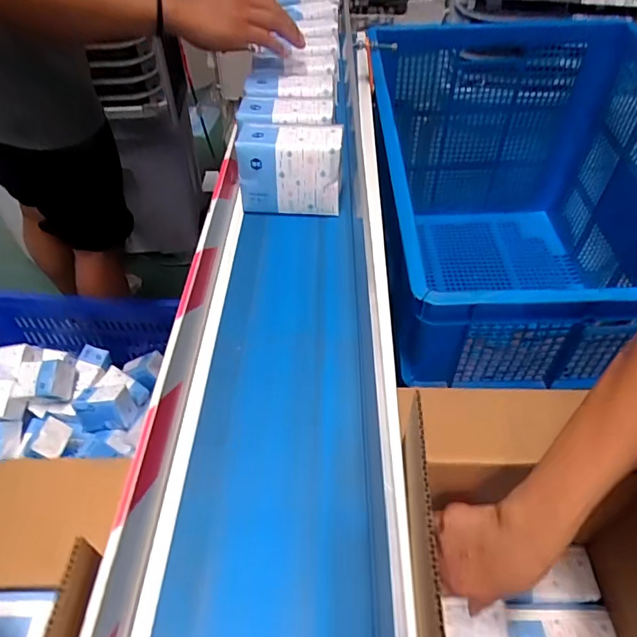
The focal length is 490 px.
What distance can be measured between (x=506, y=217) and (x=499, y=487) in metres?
0.996

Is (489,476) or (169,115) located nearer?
(489,476)

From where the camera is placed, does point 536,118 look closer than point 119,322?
Yes

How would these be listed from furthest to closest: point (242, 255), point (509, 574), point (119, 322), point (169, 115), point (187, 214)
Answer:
point (187, 214), point (169, 115), point (119, 322), point (242, 255), point (509, 574)

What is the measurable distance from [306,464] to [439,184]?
2.937 ft

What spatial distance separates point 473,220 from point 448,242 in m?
0.112

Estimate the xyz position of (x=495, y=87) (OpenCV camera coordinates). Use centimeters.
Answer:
(37.5, -49.0, 104.2)

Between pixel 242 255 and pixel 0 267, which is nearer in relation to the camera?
pixel 242 255

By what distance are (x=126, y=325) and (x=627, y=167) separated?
1.236 meters

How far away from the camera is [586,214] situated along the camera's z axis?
1241 millimetres

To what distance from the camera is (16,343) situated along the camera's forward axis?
121.4 centimetres

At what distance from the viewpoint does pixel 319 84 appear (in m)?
0.659

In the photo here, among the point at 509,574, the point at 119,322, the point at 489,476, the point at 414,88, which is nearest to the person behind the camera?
the point at 509,574

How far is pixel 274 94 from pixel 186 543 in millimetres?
572

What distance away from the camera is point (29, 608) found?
1.230ft

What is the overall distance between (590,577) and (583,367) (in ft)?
0.837

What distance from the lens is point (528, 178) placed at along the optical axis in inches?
50.56

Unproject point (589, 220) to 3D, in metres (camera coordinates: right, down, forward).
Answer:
(0.684, -0.246, 1.240)

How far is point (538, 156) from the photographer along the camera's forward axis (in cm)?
124.1

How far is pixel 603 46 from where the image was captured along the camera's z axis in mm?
1043

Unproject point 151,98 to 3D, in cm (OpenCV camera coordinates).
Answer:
(-42.1, -55.6, 124.0)

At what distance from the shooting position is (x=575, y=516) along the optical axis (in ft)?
1.224

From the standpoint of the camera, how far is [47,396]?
1.107 meters
